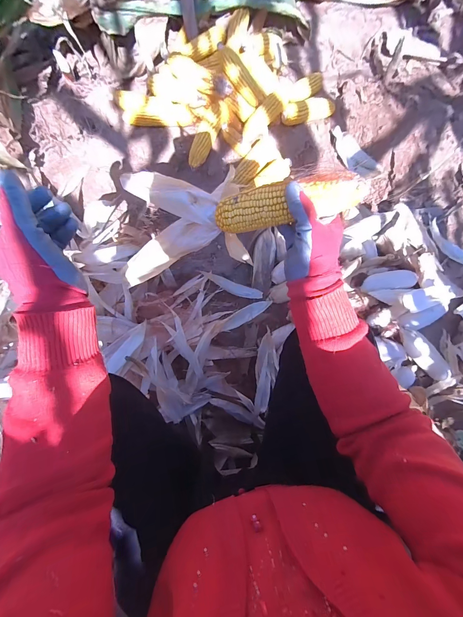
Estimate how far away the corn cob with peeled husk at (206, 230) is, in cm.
37.5
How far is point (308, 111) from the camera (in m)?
0.738
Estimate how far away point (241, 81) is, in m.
0.693
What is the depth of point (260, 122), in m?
0.722
